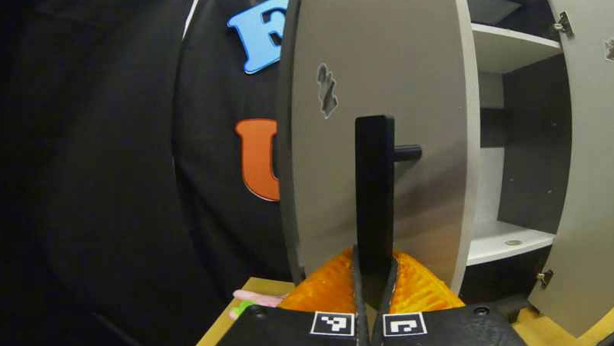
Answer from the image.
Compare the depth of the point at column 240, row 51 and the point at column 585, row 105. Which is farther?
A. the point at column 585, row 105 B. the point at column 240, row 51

B

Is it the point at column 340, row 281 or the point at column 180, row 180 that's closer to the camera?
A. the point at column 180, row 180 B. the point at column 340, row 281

B

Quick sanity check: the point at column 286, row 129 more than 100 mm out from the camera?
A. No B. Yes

B

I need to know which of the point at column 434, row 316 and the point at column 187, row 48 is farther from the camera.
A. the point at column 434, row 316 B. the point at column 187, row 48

B

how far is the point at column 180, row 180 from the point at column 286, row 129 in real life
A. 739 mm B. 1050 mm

A

